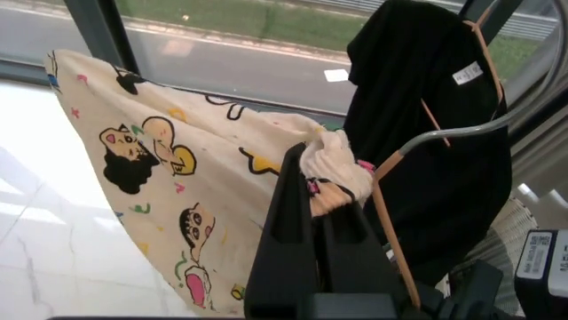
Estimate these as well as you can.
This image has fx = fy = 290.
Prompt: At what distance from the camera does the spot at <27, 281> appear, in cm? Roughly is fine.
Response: ~103 cm

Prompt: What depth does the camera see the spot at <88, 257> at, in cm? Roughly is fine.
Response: ~110 cm

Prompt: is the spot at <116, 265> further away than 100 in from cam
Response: no

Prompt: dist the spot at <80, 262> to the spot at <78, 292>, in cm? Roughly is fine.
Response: ~11 cm

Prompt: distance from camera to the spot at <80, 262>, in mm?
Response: ~1086 mm

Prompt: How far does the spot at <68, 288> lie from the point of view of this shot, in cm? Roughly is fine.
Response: ~104 cm

